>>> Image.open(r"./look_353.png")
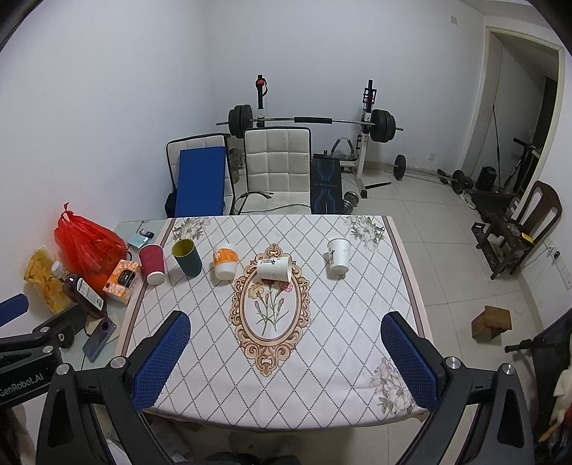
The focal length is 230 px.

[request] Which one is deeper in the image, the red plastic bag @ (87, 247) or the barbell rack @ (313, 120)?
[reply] the barbell rack
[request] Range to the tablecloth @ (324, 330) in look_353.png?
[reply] about 21.7 inches
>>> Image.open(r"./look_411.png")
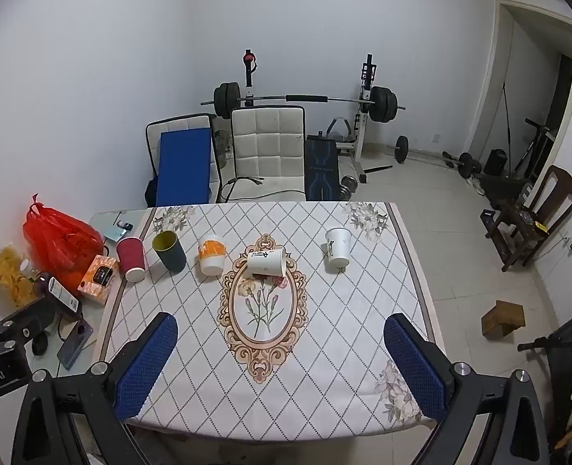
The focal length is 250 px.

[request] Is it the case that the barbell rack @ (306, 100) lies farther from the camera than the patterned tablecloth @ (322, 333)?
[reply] yes
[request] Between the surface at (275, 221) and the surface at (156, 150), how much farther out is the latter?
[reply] about 19.9 inches
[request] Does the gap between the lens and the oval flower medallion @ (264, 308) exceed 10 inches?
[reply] yes
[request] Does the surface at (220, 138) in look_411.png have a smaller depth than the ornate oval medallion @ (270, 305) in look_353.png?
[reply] no
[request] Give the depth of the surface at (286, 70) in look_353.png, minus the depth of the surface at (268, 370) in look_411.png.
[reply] 54.4 inches
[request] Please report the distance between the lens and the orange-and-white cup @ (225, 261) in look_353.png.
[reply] about 25.1 inches
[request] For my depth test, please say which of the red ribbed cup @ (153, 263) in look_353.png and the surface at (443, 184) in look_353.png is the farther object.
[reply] the surface at (443, 184) in look_353.png
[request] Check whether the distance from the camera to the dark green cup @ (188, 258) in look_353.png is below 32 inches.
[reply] yes
